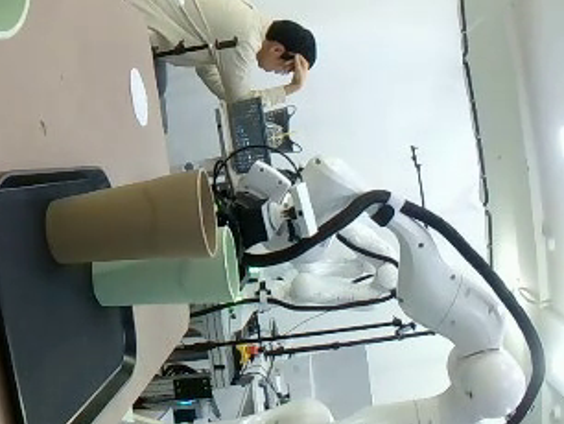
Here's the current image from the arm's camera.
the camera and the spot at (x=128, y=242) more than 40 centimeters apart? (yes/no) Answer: Yes
